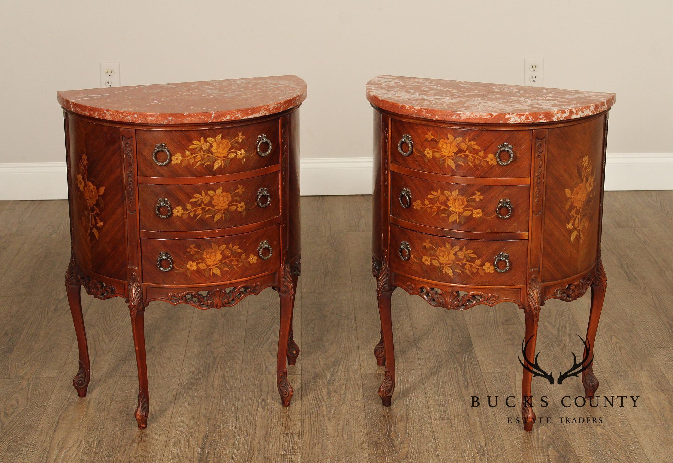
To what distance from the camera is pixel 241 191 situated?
1.92m

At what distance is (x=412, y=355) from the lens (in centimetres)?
243

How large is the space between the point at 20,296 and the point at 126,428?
98 cm

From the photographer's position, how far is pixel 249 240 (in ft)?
6.50

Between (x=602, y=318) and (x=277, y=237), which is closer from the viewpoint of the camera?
(x=277, y=237)

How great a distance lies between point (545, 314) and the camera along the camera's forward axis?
2.67m

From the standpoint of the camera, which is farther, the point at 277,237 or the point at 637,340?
the point at 637,340

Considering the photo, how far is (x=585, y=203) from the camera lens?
1.93 m

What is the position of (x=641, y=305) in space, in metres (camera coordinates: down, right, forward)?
(0.25, 1.05, 2.71)

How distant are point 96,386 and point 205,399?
329mm

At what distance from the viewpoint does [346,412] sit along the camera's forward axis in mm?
2135

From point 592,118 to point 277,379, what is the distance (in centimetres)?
106

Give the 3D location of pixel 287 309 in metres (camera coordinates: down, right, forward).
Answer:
(0.21, -0.13, 2.11)

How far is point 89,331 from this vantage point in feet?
8.45

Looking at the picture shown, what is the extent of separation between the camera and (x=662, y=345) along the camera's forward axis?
2445 mm

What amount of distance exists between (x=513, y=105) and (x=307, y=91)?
199cm

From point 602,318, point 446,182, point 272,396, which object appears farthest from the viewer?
point 602,318

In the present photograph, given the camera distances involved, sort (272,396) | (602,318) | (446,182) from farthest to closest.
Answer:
(602,318) > (272,396) > (446,182)

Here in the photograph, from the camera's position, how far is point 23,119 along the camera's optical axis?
12.3 feet

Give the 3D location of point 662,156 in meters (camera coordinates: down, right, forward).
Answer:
(-0.37, 1.61, 3.89)

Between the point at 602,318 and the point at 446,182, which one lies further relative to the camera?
the point at 602,318

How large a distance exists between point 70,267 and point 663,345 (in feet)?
5.82

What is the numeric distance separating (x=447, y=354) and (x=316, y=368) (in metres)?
0.41
